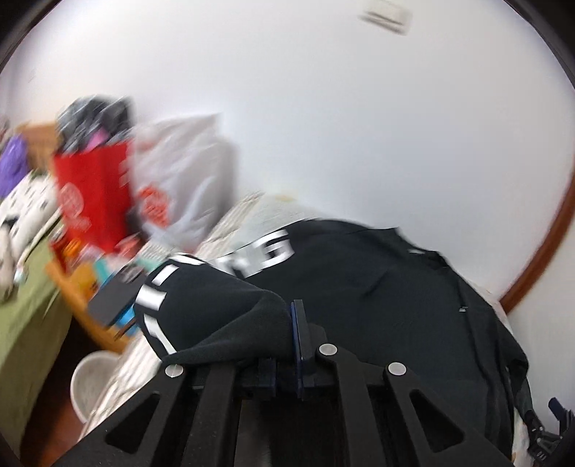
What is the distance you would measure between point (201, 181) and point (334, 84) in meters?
0.366

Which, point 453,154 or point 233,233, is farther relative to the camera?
point 453,154

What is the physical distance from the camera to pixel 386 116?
0.407 meters

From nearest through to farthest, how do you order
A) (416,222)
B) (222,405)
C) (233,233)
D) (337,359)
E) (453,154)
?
(222,405) < (337,359) < (233,233) < (453,154) < (416,222)

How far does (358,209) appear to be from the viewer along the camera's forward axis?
20.76 inches

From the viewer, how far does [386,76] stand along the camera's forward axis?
0.359m

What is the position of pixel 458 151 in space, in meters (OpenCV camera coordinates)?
(0.405, -0.202, 0.391)

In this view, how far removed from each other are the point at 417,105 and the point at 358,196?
26.6 cm

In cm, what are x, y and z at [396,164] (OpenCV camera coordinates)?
(24.9, -16.1, 45.4)

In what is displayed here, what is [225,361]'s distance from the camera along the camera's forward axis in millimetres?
71

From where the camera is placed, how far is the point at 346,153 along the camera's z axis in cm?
47.1

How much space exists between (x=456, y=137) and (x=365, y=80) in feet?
0.812

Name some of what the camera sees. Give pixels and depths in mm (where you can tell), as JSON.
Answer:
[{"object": "pale bin", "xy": [91, 382]}, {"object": "white plastic bag", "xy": [177, 178], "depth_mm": 436}, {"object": "lettered sleeve", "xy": [213, 302]}, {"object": "red bag", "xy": [93, 200]}]

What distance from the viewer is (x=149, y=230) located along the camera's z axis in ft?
1.619

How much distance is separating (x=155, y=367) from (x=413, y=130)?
0.593 meters

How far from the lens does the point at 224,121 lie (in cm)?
48.7

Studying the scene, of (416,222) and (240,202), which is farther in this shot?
(416,222)

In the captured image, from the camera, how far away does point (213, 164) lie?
0.476 m
